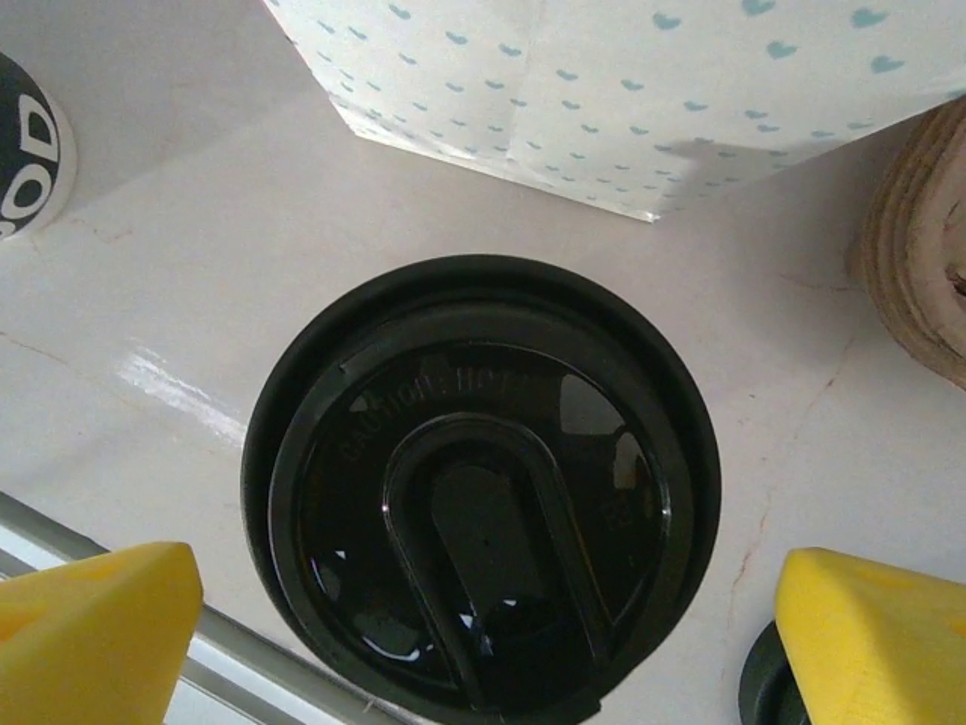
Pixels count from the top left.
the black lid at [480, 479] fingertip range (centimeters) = 1.5
